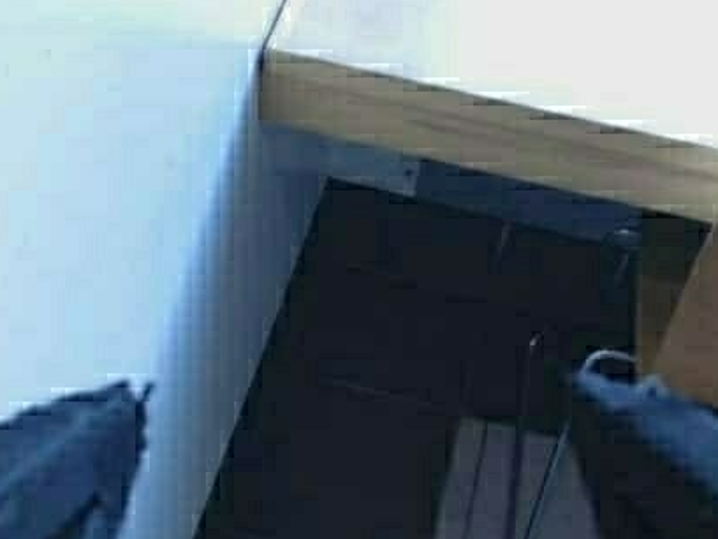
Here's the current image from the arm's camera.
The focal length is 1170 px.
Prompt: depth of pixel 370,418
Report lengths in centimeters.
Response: 155.1

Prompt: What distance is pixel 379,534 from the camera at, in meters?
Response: 1.439

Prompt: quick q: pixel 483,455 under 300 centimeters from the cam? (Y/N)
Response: Y

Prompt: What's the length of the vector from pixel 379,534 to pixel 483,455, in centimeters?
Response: 18.8

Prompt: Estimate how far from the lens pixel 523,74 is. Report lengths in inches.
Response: 37.7

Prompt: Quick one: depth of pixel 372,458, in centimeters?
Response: 151.1

